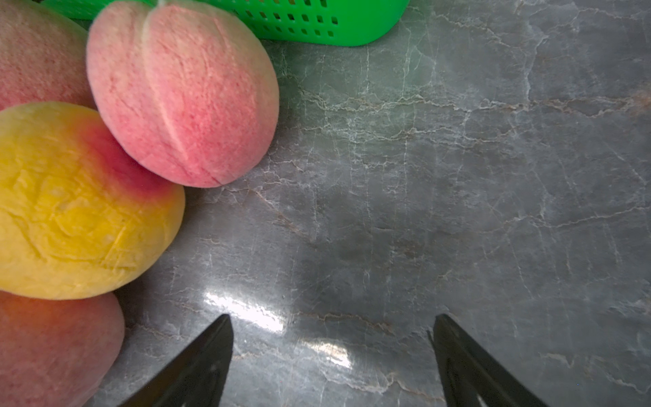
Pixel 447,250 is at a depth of 13 centimetres.
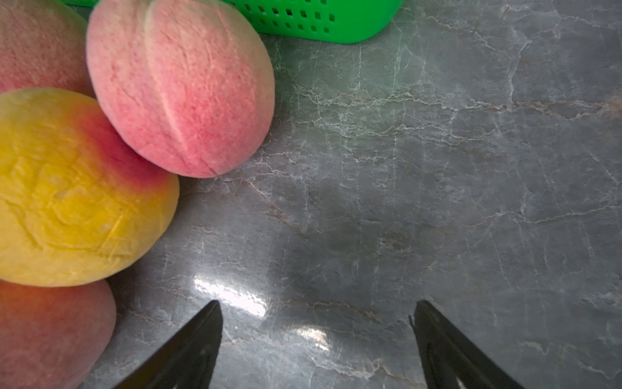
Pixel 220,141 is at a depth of 9 centimetres.
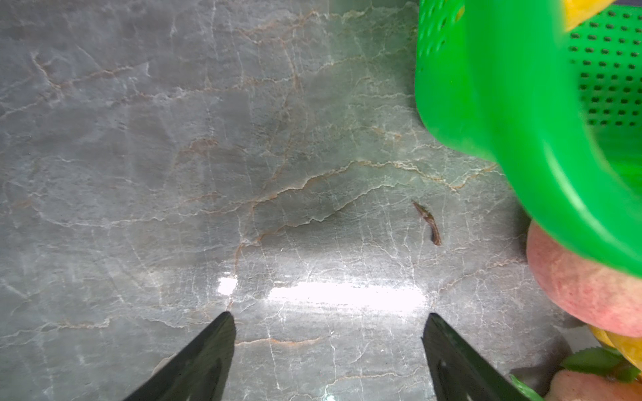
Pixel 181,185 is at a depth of 12 centimetres.
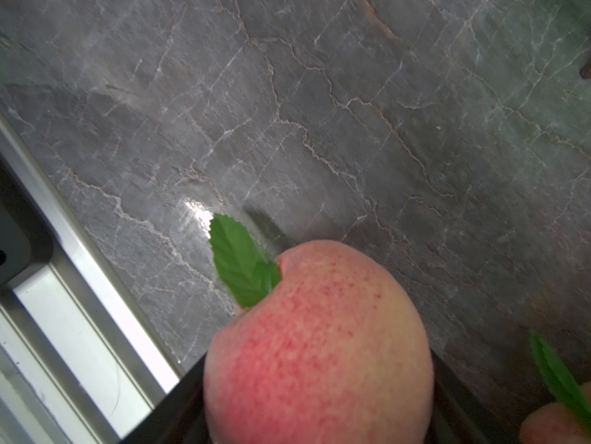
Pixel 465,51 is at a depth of 12 centimetres.
